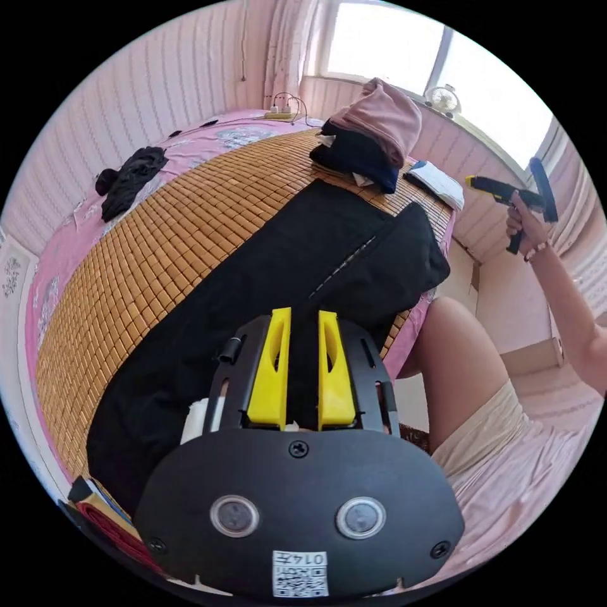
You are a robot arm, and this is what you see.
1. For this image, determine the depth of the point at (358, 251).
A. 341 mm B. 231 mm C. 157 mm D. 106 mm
A
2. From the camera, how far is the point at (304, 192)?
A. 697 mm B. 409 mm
B
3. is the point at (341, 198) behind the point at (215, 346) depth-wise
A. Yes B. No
A
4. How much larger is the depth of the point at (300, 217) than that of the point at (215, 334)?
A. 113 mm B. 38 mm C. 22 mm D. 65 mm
A
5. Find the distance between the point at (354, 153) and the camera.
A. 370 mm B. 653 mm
A
